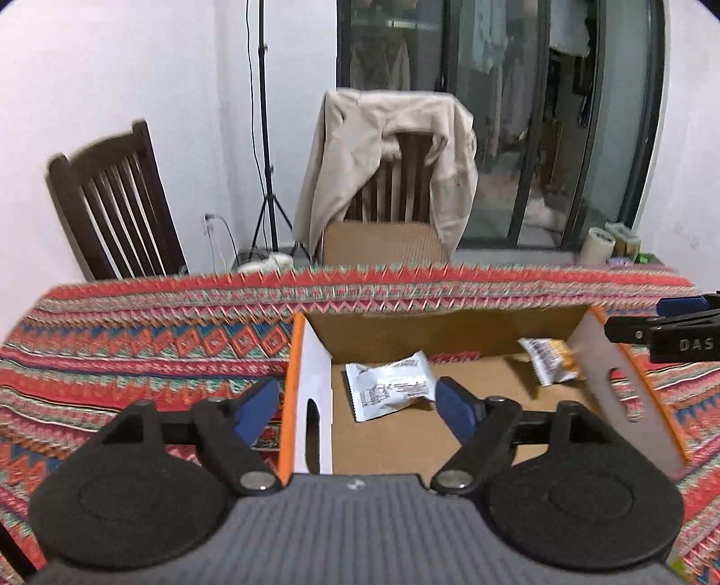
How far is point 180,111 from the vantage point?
98.1cm

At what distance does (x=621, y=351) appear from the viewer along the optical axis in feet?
0.875

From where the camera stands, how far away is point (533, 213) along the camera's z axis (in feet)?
7.674

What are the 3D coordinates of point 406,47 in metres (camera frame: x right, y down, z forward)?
(0.277, -1.427, 1.499)

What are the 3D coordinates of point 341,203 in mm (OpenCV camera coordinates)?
(-49, -307, 1040)

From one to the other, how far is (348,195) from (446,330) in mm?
800

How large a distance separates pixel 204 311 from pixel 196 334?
43 mm

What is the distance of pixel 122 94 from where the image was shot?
0.606 metres

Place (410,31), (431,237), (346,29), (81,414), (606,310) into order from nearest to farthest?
(81,414)
(606,310)
(431,237)
(346,29)
(410,31)

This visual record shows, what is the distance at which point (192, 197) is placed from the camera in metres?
1.199

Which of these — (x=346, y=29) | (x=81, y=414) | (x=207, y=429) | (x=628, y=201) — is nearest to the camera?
(x=207, y=429)

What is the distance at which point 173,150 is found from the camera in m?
0.985

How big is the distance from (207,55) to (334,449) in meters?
1.627

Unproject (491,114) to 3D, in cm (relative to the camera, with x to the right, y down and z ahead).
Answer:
(93.9, -129.4, 196.1)

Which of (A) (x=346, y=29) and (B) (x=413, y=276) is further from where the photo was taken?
(A) (x=346, y=29)

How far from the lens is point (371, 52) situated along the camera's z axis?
1.524 metres

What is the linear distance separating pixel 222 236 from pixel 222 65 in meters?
0.871

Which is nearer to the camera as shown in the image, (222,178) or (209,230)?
(209,230)

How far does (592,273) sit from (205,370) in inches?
24.62

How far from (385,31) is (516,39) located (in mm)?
966

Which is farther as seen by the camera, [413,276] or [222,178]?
[222,178]

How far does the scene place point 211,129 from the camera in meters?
1.321

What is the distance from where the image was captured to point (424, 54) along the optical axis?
4.967 feet
